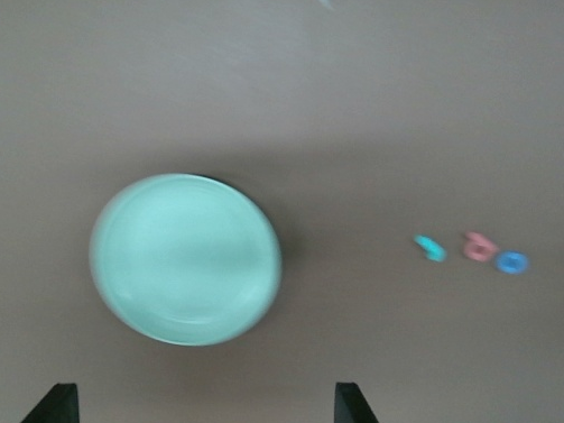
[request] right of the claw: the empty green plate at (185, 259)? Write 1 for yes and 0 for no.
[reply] 0
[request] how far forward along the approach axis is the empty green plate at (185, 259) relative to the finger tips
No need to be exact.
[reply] Close to 0.32 meters.
